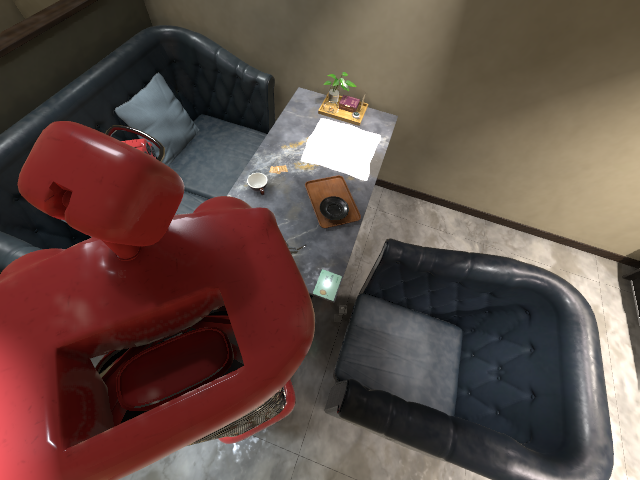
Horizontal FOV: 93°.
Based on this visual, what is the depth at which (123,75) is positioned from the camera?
1.820m

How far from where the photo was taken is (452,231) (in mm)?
2535

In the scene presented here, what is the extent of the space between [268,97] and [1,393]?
6.883 ft

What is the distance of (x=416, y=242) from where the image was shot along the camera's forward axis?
2453mm

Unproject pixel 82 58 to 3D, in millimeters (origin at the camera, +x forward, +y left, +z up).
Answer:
(1787, 1387, 1060)

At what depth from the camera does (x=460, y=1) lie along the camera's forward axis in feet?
4.954

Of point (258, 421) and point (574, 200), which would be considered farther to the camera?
point (574, 200)

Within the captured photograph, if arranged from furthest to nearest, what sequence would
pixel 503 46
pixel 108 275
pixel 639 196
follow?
pixel 639 196 > pixel 503 46 > pixel 108 275

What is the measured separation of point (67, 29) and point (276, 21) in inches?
45.04

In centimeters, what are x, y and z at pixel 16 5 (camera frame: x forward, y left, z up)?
(245.7, 243.8, 188.4)

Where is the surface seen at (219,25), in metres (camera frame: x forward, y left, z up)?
(2.024, 0.665, 1.419)

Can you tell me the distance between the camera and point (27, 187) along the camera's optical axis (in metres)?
0.403

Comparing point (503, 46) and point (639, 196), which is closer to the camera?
point (503, 46)

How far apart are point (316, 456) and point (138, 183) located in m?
1.829

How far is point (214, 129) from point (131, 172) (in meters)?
2.135

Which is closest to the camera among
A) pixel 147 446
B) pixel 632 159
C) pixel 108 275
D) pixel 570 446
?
pixel 147 446

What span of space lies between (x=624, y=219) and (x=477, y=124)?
1.316 m

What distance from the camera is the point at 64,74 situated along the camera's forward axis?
1722 mm

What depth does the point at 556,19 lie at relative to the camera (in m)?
1.445

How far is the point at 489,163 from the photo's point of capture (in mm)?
2182

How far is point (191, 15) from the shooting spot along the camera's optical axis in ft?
6.670

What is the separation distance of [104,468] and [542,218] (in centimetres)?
290.9

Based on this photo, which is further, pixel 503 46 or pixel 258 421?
pixel 503 46
